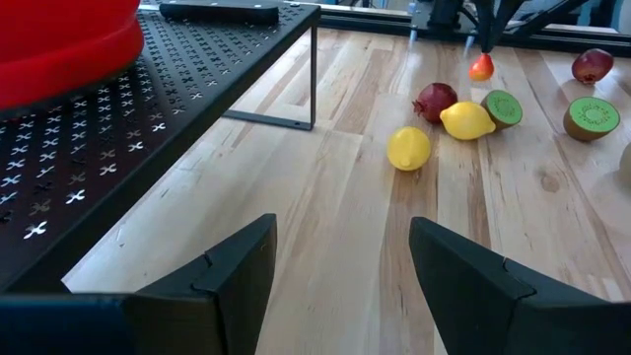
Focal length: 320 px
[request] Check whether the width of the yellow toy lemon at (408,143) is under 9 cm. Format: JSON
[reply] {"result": true}
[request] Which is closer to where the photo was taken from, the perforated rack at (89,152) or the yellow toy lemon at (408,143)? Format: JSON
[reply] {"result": "perforated rack"}
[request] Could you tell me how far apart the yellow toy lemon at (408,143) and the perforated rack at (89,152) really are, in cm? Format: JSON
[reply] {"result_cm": 26.2}
